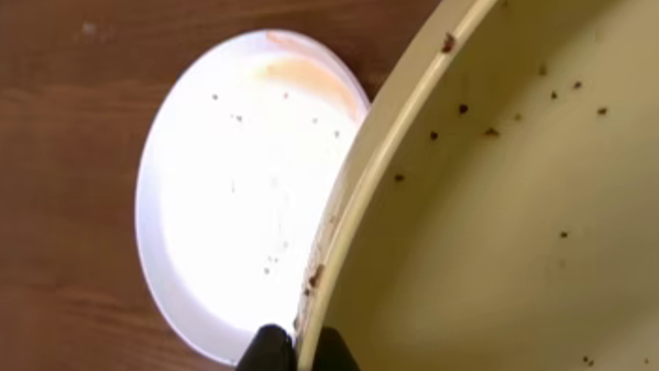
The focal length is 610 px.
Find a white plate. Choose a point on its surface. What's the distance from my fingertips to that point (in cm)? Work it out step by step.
Where the fingertips would meet: pixel (291, 357), depth ~ 9.5 cm
White plate: pixel (261, 115), depth ~ 36.9 cm
Ahead = object depth - fingertip depth = 36.9 - 9.5 = 27.4 cm
Right of the fingertips ~ -2.1 cm
Down from the fingertips ~ -5.0 cm
Straight-line distance = sqrt(ahead**2 + right**2 + down**2) = sqrt(27.4**2 + (-2.1)**2 + (-5.0)**2) = 27.9 cm
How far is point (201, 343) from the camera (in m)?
0.353
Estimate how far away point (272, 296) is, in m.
0.348
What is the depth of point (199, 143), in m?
0.399
